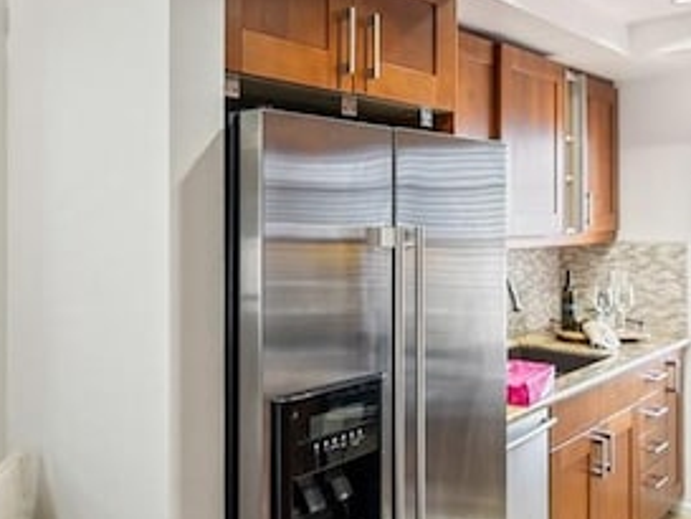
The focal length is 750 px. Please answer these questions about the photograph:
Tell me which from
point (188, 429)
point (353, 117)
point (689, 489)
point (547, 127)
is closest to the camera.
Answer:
point (188, 429)

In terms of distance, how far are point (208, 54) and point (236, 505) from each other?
2.88ft

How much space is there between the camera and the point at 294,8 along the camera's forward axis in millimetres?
1681

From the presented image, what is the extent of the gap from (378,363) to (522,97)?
205 centimetres

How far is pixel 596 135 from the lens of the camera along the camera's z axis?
13.6 feet

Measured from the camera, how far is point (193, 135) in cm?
136

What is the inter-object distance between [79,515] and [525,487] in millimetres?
1650

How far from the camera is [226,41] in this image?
149cm

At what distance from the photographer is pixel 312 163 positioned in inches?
58.0

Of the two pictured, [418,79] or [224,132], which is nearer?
[224,132]

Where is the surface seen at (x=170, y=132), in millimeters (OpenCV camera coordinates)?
(-318, -228, 1315)

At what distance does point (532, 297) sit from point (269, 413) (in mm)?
3011

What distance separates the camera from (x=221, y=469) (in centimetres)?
145

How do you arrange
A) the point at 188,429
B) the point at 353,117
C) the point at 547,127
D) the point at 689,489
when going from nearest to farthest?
1. the point at 188,429
2. the point at 353,117
3. the point at 547,127
4. the point at 689,489

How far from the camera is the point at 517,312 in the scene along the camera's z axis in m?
4.05

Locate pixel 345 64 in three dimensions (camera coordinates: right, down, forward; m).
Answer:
(-0.01, -0.47, 1.81)

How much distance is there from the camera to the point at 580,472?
3.11m

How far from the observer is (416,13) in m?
2.10

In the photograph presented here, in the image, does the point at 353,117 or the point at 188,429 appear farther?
the point at 353,117

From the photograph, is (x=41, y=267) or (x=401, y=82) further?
(x=401, y=82)

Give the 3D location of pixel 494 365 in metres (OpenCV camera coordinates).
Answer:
(0.39, 0.29, 2.09)

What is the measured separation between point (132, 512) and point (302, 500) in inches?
13.6

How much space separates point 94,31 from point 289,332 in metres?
0.72
